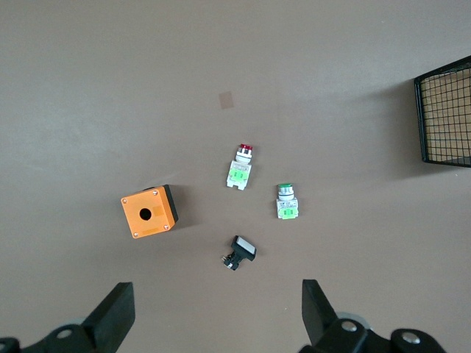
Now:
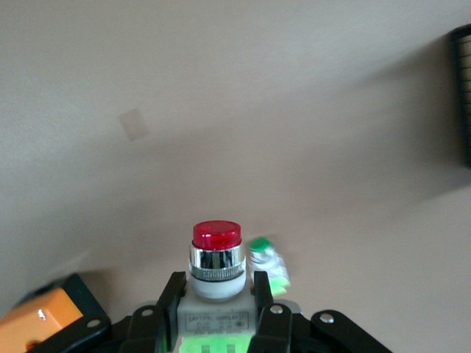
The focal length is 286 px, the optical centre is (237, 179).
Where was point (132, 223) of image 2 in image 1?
[210, 158]
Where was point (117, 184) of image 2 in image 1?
[208, 132]
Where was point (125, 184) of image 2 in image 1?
[212, 134]
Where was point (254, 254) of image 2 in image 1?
[280, 188]
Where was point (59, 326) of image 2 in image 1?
[162, 204]
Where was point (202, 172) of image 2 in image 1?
[258, 134]
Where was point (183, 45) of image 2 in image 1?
[262, 62]
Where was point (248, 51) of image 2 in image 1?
[297, 71]
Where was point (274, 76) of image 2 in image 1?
[309, 86]
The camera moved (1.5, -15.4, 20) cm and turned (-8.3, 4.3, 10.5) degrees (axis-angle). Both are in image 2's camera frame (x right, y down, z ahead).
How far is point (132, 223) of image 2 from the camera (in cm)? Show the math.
Match in image 1: (210, 158)
Lens distortion: small
Corrected for the turn = (210, 158) rotated by (8.3, -4.3, -10.5) degrees = (180, 123)
Shift in y = 123 - 223 = -100 px
Pixels from centre = 123 - 179 = -56 px
Depth = (focal length · move down - pixels from centre · move ahead) / shift = (286 · (-15.4) - (-56) · 20) / (-100) = (-4404.4 - (-1120)) / (-100) = -3284.4 / (-100) = 32.8 cm
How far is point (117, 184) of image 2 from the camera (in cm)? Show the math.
Match in image 1: (208, 132)
Lens distortion: small
Corrected for the turn = (208, 132) rotated by (8.3, -4.3, -10.5) degrees = (172, 96)
Shift in y = 96 - 184 = -88 px
Pixels from centre = 96 - 179 = -83 px
Depth = (focal length · move down - pixels from centre · move ahead) / shift = (286 · (-15.4) - (-83) · 20) / (-88) = (-4404.4 - (-1660)) / (-88) = -2744.4 / (-88) = 31.2 cm
